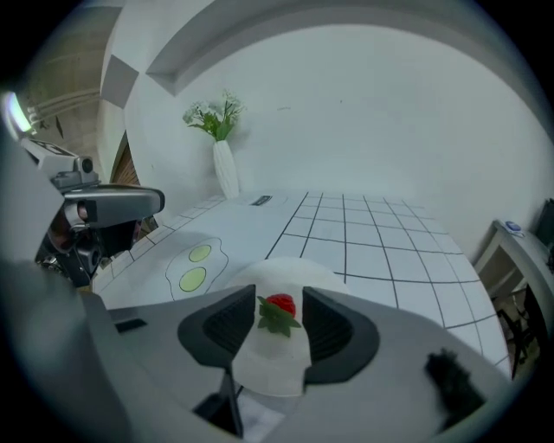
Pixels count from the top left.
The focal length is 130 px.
What's farther from the viewpoint: point (335,268) or point (198,131)? Answer: Point (198,131).
Looking at this photo, what's the depth of the white plate @ (281,274)? Round it. Answer: About 16 centimeters.
How much deeper does the vase @ (226,169) sit in the image than point (336,256)? Round it. Answer: About 23 centimeters.
How far is it from the white plate @ (281,274) over to the vase @ (226,169)? Round it. Answer: About 41 centimeters.
